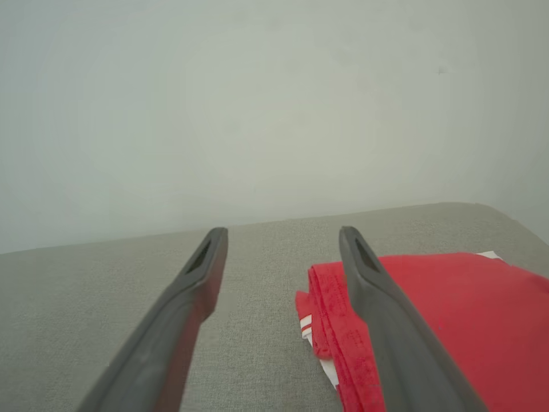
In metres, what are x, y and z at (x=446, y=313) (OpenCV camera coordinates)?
(0.133, 0.083, 0.207)

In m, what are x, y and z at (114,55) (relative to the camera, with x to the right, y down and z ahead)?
(-0.301, -0.282, 0.533)

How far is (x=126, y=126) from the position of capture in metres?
0.592

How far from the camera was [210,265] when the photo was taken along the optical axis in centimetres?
8.8

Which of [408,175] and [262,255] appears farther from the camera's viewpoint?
[408,175]

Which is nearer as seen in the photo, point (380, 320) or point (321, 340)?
point (380, 320)

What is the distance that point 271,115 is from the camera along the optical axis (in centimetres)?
55.6

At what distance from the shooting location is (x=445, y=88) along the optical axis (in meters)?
0.502

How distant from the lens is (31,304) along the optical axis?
389 millimetres

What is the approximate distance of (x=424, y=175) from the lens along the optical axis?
58.1 cm

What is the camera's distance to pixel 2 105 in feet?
1.945

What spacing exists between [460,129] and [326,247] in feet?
1.276

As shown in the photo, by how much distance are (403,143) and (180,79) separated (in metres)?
0.454

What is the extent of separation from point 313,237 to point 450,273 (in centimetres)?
20.8

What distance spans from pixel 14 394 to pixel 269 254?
0.302 metres

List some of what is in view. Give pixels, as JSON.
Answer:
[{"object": "garment", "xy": [469, 320]}]

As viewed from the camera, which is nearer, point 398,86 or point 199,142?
point 398,86

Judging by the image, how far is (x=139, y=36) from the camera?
51.5cm
